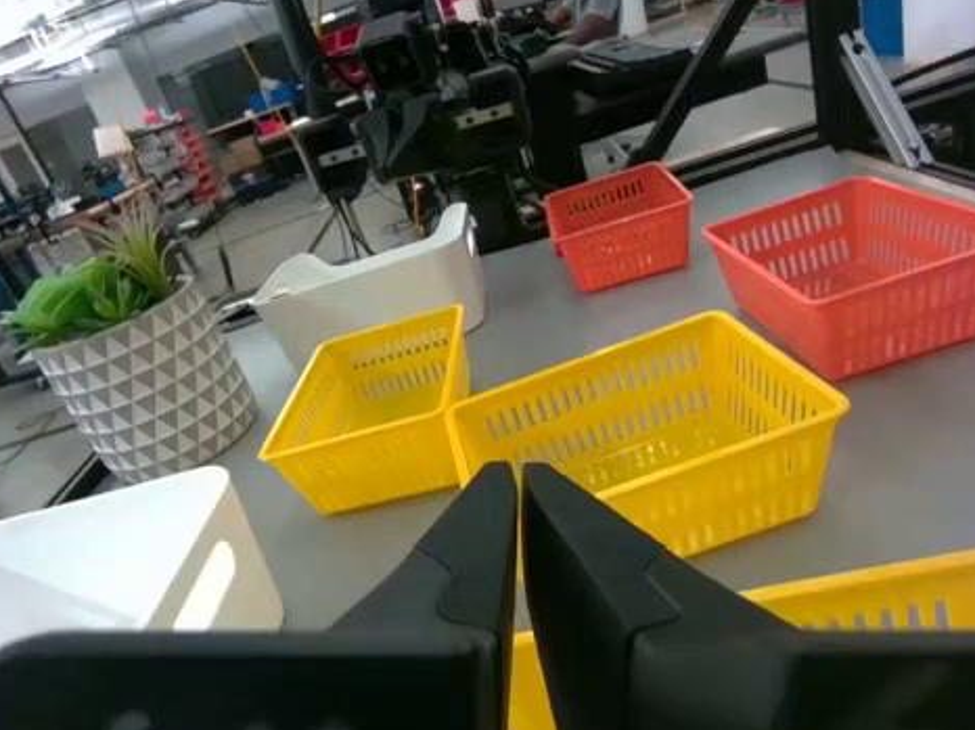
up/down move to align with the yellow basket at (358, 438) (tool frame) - Down: 0.120 m.
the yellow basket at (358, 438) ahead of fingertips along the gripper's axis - 0.272 m.
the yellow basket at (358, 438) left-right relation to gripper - Left.
